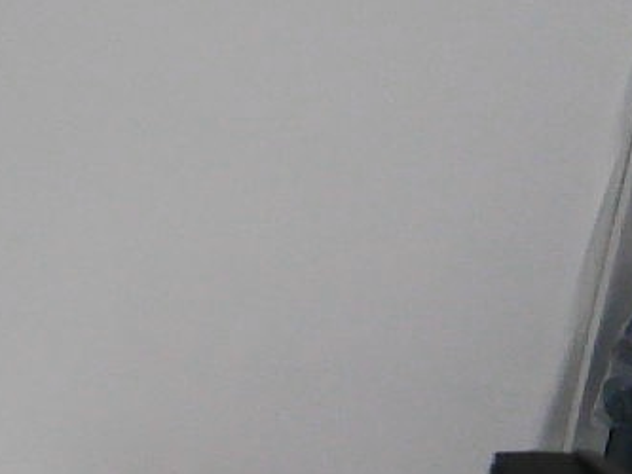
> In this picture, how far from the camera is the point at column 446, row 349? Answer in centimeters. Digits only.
66.8
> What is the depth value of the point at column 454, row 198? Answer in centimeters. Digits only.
65.0
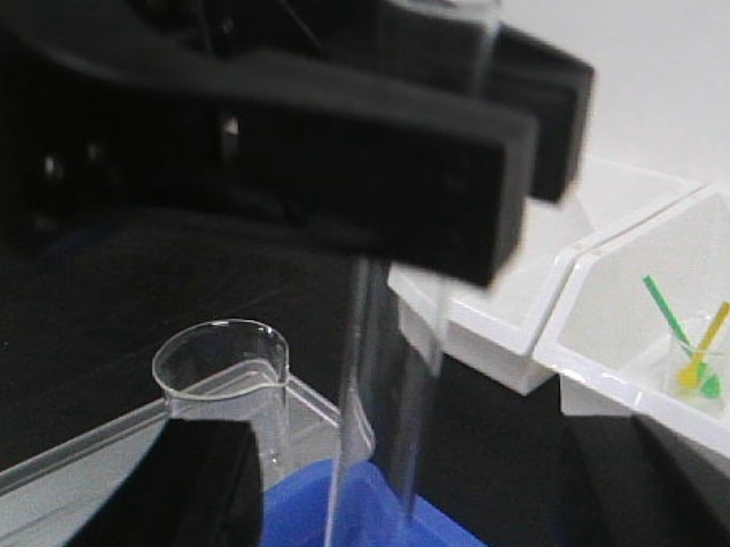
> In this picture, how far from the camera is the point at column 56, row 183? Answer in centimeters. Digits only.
12.6
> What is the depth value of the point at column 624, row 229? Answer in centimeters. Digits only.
56.4
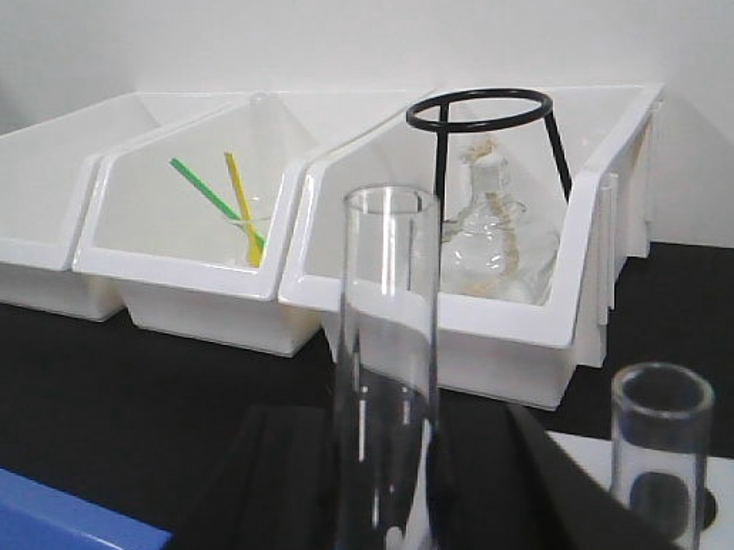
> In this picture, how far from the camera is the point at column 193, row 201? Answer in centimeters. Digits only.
51.3
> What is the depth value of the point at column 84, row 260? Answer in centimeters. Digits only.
44.6
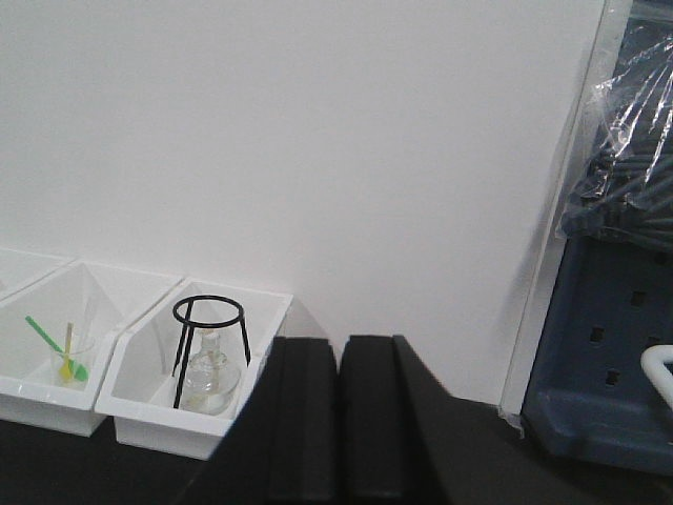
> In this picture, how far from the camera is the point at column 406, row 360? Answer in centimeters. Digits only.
10.4
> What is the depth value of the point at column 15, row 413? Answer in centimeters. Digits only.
57.3
